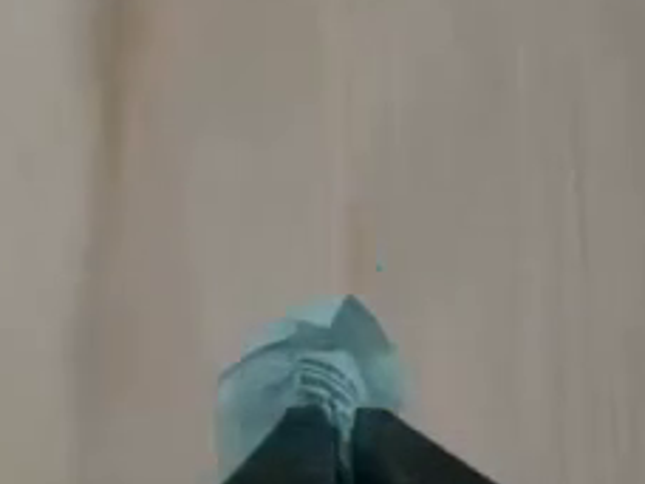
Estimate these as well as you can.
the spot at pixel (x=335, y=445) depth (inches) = 3.8
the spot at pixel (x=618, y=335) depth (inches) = 6.7
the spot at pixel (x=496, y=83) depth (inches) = 7.8
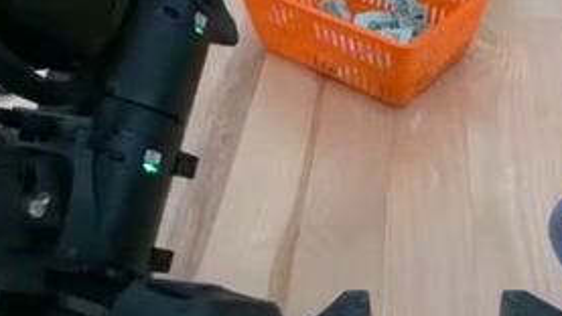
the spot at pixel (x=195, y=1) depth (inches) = 9.5
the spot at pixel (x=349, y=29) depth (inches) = 15.8
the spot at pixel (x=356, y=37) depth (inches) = 15.9
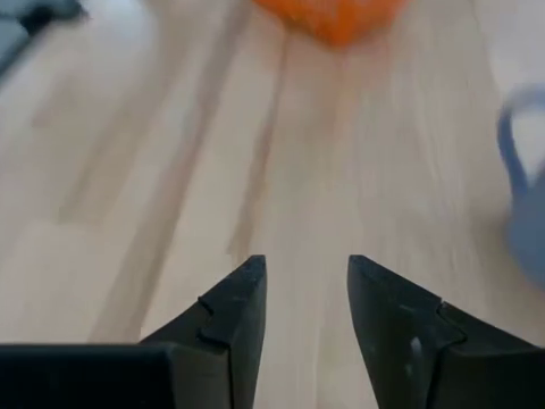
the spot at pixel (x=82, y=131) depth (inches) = 10.7
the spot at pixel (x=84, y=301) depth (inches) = 7.8
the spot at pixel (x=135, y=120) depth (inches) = 11.0
